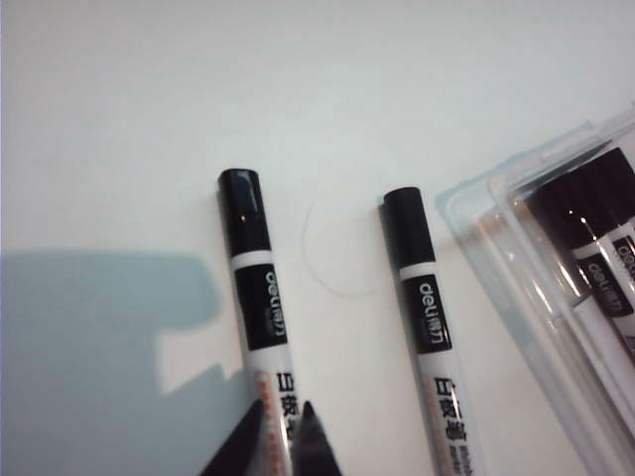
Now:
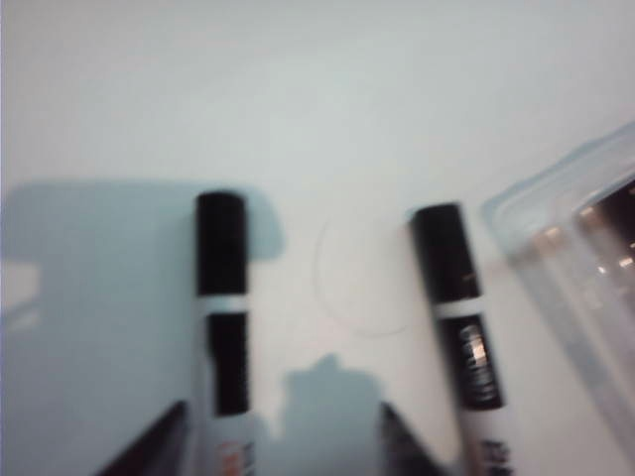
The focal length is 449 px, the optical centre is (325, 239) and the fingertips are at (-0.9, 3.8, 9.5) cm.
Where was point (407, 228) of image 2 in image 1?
[377, 210]
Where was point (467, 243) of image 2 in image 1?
[425, 220]
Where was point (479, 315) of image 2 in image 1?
[433, 275]
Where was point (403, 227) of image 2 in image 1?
[374, 210]
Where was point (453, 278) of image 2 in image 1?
[414, 246]
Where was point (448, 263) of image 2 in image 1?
[410, 234]
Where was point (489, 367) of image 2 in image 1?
[439, 317]
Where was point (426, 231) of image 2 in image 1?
[392, 210]
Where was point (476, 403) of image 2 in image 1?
[429, 345]
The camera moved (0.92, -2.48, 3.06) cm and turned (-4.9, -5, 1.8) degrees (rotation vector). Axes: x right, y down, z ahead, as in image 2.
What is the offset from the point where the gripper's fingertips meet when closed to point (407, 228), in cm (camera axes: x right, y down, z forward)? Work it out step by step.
In image 1: (377, 210)
Lens distortion: small
Without the rotation = (377, 210) rotated by (4.9, 5, -1.8) degrees = (416, 168)
Disparity in y = 168 - 228 = -60 px
Pixels from centre = 168 - 239 = -71 px
Depth = (focal length · move down - pixels from centre · move ahead) / disparity = (449 · (-2.48) - (-71) · 3.06) / (-60) = (-1113.52 - (-217.26)) / (-60) = -896.26 / (-60) = 14.9 cm
Right of the camera = (x - centre x) · depth / focal length = (407 - 325) · 14.9 / 449 = 2.7 cm
Down from the camera = (y - centre y) · depth / focal length = (228 - 239) · 14.9 / 449 = -0.4 cm
Offset = (right, down, depth) - fingertips = (2.7, -0.4, 14.9) - (-0.9, 3.8, 9.5) = (3.6, -4.2, 5.4) cm
Between the fingers? no
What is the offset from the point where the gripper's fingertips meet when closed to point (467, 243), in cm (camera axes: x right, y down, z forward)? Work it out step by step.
In image 1: (425, 220)
Lens distortion: small
Without the rotation = (425, 220) rotated by (4.9, 5, -1.8) degrees = (467, 176)
Disparity in y = 176 - 243 = -67 px
Pixels from centre = 176 - 239 = -63 px
Depth = (focal length · move down - pixels from centre · move ahead) / disparity = (449 · (-2.48) - (-63) · 3.06) / (-67) = (-1113.52 - (-192.78)) / (-67) = -920.74 / (-67) = 13.7 cm
Right of the camera = (x - centre x) · depth / focal length = (467 - 325) · 13.7 / 449 = 4.3 cm
Down from the camera = (y - centre y) · depth / focal length = (243 - 239) · 13.7 / 449 = 0.1 cm
Offset = (right, down, depth) - fingertips = (4.3, 0.1, 13.7) - (-0.9, 3.8, 9.5) = (5.2, -3.7, 4.2) cm
Between the fingers? no
